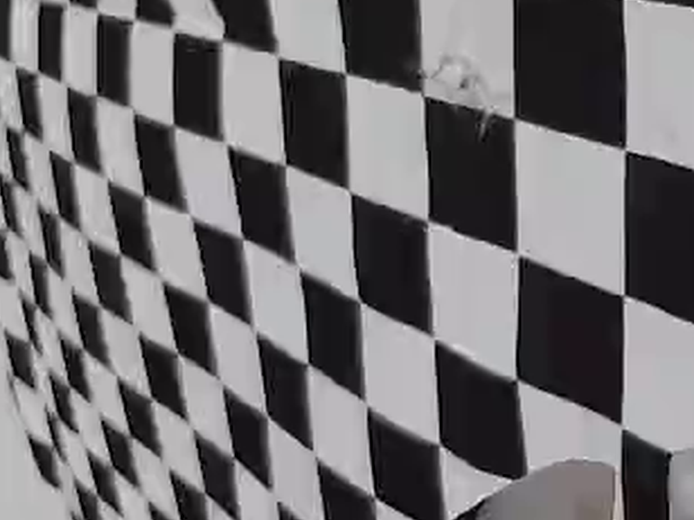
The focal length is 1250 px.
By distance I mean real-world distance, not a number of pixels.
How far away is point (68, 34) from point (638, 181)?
179 mm

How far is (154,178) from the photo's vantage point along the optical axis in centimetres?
26.7

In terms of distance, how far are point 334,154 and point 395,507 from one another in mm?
67

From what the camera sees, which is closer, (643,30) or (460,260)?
(643,30)

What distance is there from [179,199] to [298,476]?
0.063 meters

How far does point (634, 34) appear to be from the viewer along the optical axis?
5.69 inches

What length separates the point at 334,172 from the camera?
20.7cm

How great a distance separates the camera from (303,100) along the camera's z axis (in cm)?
20.9

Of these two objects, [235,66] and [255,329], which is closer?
[235,66]

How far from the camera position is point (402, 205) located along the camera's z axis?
194mm

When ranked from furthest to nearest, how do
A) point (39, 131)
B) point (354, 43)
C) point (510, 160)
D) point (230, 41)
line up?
point (39, 131) → point (230, 41) → point (354, 43) → point (510, 160)

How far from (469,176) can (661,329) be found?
0.125ft

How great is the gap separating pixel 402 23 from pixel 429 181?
0.080 ft

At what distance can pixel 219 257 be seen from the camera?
0.252 meters

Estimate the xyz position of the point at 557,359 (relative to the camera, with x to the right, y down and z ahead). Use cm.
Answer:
(3.0, 1.4, 17.5)

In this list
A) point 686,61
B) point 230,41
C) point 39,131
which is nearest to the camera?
point 686,61

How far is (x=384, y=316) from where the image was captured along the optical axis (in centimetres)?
20.8

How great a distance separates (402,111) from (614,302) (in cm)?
4.7

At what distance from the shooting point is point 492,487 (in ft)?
0.641

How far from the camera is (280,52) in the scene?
211 millimetres

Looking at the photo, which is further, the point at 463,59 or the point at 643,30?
the point at 463,59

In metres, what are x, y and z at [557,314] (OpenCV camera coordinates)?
(0.029, 0.008, 0.171)

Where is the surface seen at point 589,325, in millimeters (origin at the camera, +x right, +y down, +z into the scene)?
(33, 9, 167)
